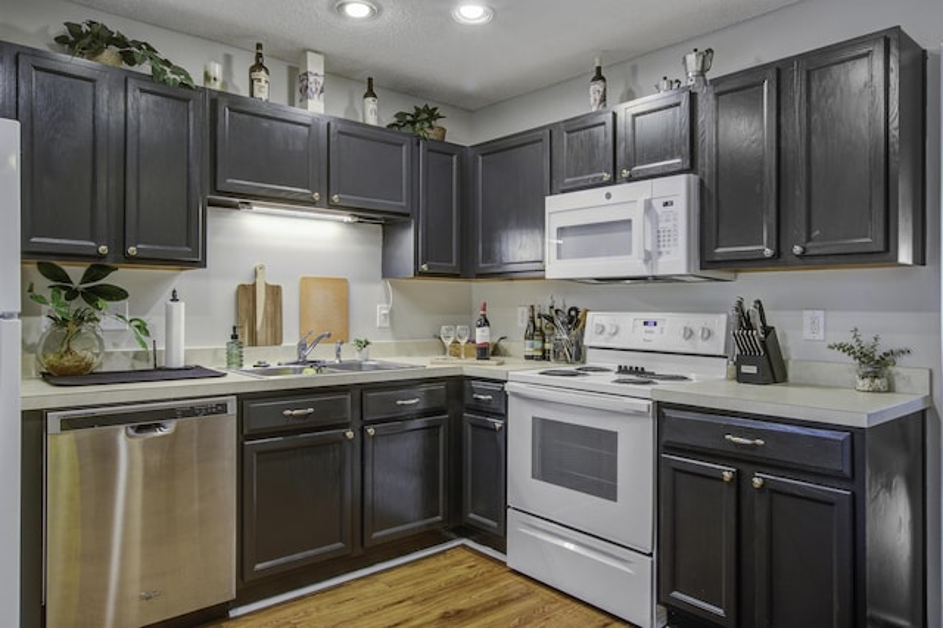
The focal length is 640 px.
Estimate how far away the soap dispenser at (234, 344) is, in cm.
296.1
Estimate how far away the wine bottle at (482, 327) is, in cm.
353.9
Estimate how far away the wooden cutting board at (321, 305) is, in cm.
342.2
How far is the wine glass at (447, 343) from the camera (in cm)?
373.4
